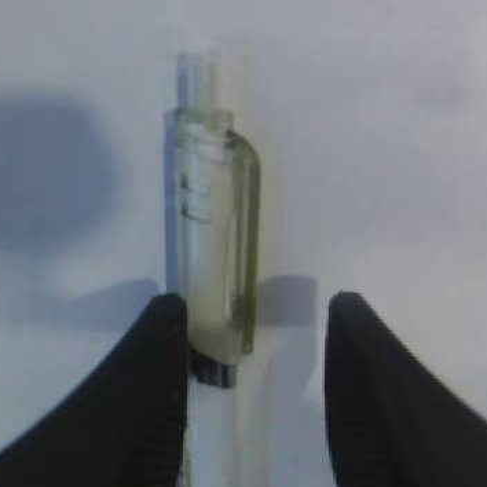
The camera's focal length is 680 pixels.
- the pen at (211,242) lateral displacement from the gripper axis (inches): left by 0.3
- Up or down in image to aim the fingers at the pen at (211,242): up
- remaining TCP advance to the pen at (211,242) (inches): 0.3
